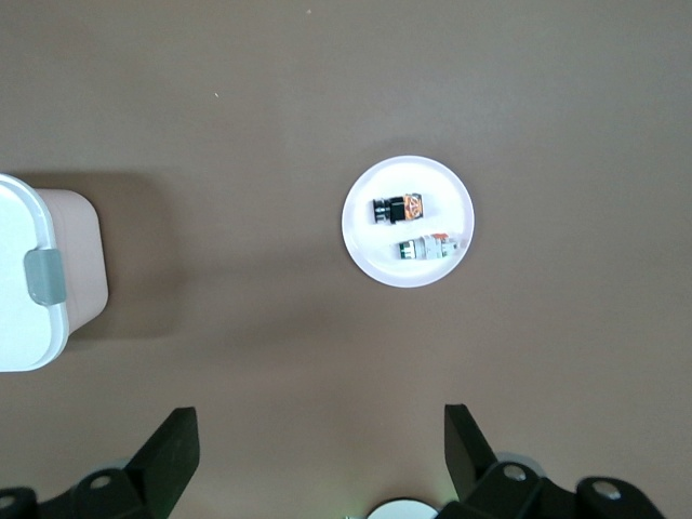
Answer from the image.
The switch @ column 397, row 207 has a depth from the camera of 57cm.
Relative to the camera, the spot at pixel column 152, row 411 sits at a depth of 67cm.
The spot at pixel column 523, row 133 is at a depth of 57cm.
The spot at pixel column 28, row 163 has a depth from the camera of 61cm.
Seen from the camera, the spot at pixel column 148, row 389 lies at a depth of 67cm.
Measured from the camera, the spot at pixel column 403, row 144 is 58cm away.
